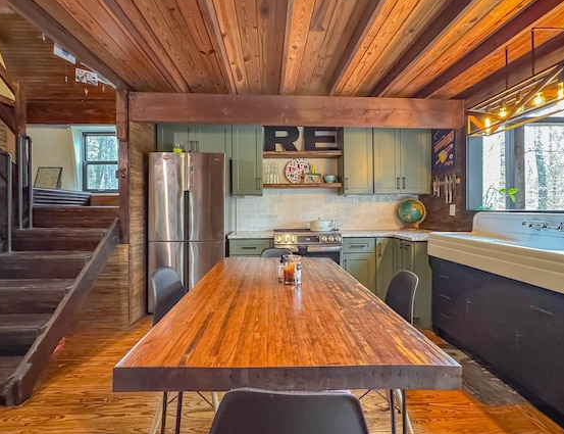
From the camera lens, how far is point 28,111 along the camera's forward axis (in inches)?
200

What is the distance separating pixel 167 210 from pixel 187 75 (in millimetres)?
1426

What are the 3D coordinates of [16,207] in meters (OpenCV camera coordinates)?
(-2.60, -0.09, 3.24)

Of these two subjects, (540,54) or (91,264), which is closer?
(540,54)

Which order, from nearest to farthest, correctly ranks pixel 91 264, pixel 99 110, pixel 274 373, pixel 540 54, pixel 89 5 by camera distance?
pixel 274 373, pixel 89 5, pixel 540 54, pixel 91 264, pixel 99 110

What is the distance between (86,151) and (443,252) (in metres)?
5.89

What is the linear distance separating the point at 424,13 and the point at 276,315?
6.28ft

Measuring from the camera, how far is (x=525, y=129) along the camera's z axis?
3003 millimetres

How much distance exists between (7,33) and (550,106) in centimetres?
605

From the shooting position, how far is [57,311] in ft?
8.00

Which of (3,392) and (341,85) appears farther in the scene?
(341,85)

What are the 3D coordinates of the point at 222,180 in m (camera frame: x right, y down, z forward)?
(-0.64, -0.40, 3.61)

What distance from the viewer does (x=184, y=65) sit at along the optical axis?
2.65 meters

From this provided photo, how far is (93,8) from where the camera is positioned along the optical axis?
186 centimetres

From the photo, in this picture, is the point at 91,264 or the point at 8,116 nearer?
the point at 91,264

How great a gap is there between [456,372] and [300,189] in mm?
3515

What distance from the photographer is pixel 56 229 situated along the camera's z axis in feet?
10.8

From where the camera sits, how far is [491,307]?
244 cm

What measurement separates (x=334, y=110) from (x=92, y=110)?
3.98 m

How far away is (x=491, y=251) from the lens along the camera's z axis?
2366 mm

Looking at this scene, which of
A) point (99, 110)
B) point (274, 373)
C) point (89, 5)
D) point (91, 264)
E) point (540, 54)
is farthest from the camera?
point (99, 110)

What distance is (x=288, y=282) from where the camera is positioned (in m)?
1.76

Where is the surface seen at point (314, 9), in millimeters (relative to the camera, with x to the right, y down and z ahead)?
(188, -1201, 1895)
